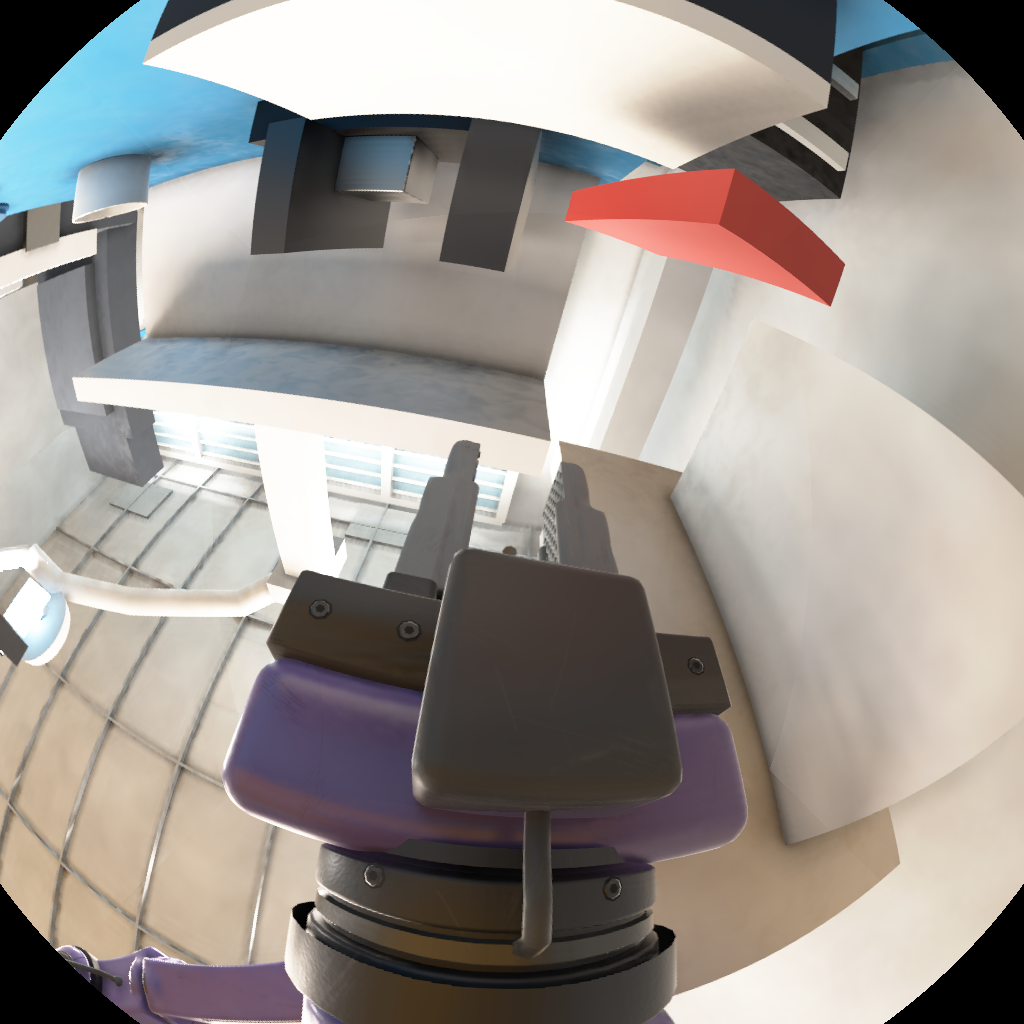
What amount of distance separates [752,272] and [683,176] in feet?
0.113

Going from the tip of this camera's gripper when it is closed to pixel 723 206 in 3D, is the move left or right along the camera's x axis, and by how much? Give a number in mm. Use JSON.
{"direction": "right", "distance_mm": 35}

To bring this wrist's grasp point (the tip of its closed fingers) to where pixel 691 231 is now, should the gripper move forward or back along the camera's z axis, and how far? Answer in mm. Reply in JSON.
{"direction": "back", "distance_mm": 100}

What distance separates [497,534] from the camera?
9.319ft

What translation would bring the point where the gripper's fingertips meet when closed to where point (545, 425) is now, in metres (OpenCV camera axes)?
(0.032, -0.072, 0.211)

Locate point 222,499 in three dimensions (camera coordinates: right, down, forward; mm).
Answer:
(-2275, -98, 2398)

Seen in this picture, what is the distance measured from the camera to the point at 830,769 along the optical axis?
17.3 centimetres

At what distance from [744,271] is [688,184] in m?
0.037

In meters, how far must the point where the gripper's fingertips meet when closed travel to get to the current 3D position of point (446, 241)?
0.153

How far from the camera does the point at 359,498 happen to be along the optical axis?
9.183 feet

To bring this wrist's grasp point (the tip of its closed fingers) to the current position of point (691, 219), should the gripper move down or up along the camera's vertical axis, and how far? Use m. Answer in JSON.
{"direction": "up", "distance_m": 0.041}

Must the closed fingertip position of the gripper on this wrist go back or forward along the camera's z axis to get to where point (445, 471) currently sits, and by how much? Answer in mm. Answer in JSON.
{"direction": "back", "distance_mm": 29}

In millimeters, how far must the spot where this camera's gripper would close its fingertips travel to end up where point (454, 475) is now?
38

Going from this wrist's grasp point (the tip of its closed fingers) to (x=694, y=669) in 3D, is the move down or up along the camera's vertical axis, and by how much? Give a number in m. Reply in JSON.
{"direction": "down", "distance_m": 0.047}

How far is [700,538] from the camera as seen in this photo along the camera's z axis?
0.462 m

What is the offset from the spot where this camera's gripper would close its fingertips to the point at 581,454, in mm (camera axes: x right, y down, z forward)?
(112, -80, 447)

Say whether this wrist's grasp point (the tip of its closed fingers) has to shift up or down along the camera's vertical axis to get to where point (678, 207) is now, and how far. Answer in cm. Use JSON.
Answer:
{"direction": "up", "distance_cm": 4.6}

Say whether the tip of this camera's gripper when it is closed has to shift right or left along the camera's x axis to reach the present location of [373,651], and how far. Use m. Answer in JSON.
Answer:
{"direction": "left", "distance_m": 0.025}

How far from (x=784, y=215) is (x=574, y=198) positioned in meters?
0.078

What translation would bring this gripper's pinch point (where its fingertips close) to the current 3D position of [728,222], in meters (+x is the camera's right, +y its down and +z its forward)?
(0.036, -0.036, -0.113)
